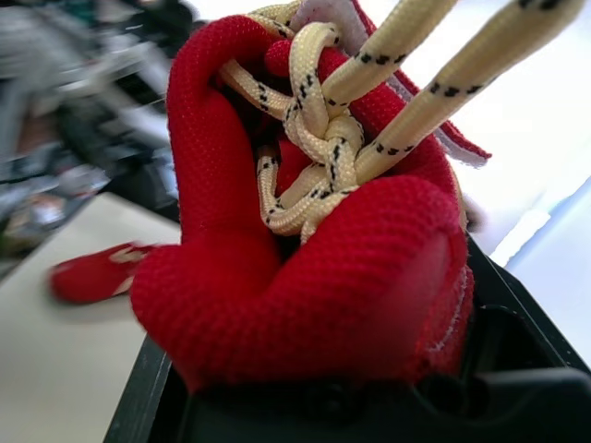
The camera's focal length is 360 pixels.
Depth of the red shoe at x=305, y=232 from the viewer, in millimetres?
62 millimetres
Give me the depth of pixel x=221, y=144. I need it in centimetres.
6.7 centimetres
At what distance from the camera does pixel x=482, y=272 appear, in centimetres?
7.2 centimetres
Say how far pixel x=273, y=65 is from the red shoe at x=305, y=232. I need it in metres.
0.034 metres
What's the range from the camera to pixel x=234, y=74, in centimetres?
7.0 centimetres
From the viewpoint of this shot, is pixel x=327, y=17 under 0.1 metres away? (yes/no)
Yes
